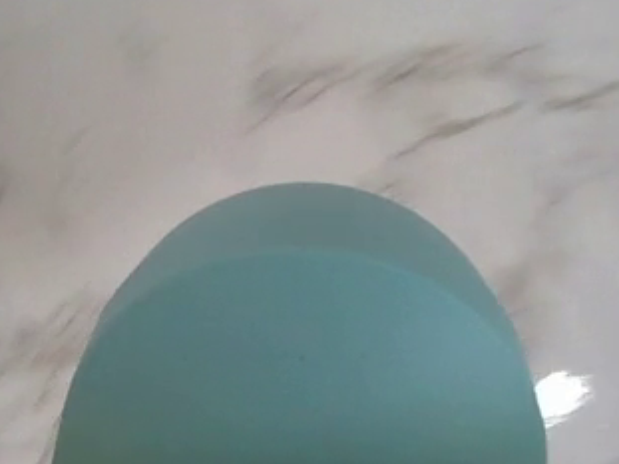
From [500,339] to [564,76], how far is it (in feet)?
0.714

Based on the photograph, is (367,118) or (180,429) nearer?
(180,429)

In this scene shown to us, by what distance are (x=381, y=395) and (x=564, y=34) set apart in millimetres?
230

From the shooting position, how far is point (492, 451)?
0.209ft

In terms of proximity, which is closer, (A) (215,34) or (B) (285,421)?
(B) (285,421)

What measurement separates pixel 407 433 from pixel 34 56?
0.618ft

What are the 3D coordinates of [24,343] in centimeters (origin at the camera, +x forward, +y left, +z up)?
(20.9, 7.9, -3.1)

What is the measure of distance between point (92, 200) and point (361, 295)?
0.170 metres

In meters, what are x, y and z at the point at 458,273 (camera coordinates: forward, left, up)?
(0.070, -0.013, -0.004)

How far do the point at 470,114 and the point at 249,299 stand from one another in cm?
20.4

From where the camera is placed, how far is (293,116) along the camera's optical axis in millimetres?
236

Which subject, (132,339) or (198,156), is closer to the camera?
(132,339)

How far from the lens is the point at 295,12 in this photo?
23.8cm

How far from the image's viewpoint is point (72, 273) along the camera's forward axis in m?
0.214

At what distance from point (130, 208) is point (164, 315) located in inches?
6.54

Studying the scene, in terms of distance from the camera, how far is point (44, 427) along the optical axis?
209 mm

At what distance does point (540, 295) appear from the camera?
254mm

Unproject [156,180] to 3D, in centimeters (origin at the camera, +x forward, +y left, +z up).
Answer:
(22.3, 4.4, 1.5)

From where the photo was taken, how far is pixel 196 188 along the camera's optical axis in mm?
226

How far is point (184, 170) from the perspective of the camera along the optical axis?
0.226m

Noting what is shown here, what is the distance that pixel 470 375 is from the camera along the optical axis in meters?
0.063
